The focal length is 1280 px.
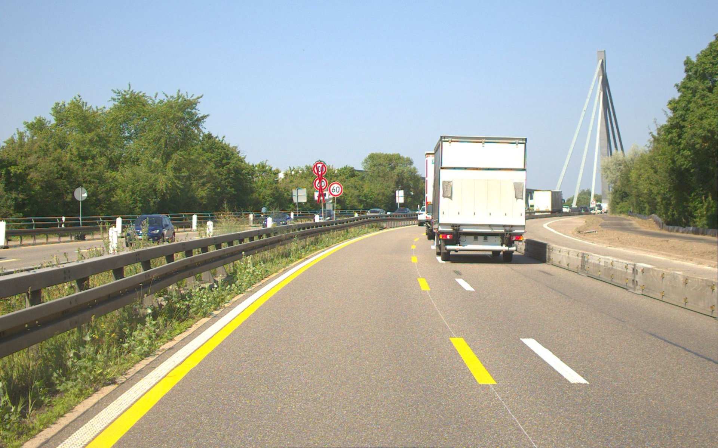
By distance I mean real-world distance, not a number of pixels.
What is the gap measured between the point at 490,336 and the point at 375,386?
4.48m

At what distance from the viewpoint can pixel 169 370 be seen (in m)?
11.6

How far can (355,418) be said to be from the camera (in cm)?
907

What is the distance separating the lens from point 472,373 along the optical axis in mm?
11677

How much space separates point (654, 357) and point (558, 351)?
1.01m

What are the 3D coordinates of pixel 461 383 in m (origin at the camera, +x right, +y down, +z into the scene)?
(0.90, 1.39, 10.94)

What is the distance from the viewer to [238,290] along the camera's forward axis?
20894 millimetres

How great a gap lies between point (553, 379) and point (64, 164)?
7134cm

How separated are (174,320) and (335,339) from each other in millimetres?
1908

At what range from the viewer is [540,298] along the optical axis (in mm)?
21178

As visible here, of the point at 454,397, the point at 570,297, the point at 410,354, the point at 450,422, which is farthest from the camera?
the point at 570,297

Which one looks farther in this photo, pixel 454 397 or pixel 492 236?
pixel 492 236

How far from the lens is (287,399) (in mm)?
10039

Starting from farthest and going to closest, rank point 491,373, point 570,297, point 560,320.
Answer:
point 570,297, point 560,320, point 491,373

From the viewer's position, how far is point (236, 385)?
10646mm

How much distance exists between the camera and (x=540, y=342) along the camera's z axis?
47.1ft

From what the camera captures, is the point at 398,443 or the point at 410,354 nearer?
the point at 398,443

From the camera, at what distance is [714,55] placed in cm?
5809

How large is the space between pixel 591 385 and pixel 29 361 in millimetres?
4862

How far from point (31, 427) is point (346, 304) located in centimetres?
1125

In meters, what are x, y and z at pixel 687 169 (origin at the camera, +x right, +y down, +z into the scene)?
(17.97, -2.70, 69.62)

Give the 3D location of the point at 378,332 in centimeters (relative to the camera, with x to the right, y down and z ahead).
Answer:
(26, 134, 1526)

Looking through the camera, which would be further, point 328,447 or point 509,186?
point 509,186
